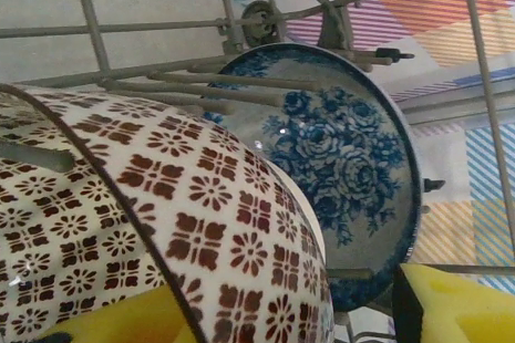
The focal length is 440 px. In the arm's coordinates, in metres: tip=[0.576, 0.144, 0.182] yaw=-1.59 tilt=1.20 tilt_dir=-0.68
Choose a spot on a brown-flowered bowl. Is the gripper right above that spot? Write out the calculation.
Brown-flowered bowl: at (163, 175)
Where the gripper would land: (72, 287)
Offset right in the picture ~ -0.042 m, after correcting for the viewing angle (in raw pixels, the point is right of the landing spot)
Offset up in the picture ~ 0.016 m
Picture right, in the arm's axes = (cos(yaw), sin(yaw)) = (cos(-1.59), sin(-1.59)) = (-0.019, -1.000)
Picture up, in the arm's axes = (-sin(yaw), cos(yaw)) = (1.000, -0.019)
Move = offset right * picture right + offset up * picture up = -0.042 * (-0.019, -1.000) + 0.016 * (1.000, -0.019) = (0.017, 0.042) m
Target = tip + move = (0.576, 0.144) + (0.017, 0.042) = (0.593, 0.186) m
Distance to move = sqrt(0.017**2 + 0.042**2) = 0.045 m
Lined up (within 0.02 m)? 0.045 >= 0.02, so no
